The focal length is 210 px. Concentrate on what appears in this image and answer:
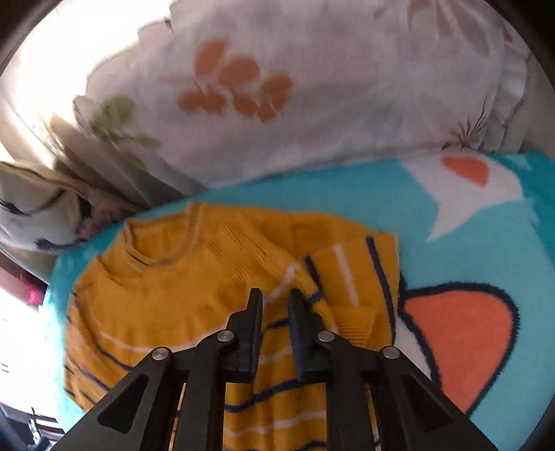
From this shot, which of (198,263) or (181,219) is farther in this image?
(181,219)

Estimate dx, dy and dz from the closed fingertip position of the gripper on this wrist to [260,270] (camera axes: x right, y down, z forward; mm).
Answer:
(-10, -16, 6)

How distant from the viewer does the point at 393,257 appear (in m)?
0.127

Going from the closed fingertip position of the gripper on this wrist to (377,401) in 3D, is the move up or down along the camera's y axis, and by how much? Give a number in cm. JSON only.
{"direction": "down", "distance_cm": 1.8}

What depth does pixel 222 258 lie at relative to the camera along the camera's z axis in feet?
0.497

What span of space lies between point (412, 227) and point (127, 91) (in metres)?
0.257

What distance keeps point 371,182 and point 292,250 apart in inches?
3.97

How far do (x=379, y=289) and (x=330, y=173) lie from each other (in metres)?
0.124

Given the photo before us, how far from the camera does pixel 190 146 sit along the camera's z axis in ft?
0.565

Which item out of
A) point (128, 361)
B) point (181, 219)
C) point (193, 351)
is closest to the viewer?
point (193, 351)

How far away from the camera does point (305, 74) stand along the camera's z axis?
108mm

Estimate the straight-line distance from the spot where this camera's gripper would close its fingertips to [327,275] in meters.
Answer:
0.035

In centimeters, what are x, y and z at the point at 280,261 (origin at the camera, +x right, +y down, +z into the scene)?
(0.3, 1.4, 13.0)

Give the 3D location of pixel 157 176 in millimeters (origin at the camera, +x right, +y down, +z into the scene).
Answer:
(-147, -78, 231)

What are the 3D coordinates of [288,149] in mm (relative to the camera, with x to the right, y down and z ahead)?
(12, -78, 177)

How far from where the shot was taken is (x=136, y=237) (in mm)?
235

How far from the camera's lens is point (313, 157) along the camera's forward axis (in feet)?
0.610

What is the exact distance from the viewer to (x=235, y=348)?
0.235 feet

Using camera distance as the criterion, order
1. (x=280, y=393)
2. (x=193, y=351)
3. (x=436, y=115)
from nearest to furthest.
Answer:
(x=193, y=351)
(x=280, y=393)
(x=436, y=115)

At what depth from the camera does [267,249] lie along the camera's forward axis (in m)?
0.137

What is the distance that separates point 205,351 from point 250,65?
0.155 meters

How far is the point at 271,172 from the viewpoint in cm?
20.8

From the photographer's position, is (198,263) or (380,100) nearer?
(380,100)

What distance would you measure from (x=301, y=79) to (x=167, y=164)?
0.165 m

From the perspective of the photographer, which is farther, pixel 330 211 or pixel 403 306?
pixel 330 211

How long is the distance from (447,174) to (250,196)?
0.205 metres

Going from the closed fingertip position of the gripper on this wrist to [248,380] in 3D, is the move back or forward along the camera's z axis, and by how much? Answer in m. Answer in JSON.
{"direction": "back", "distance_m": 0.067}
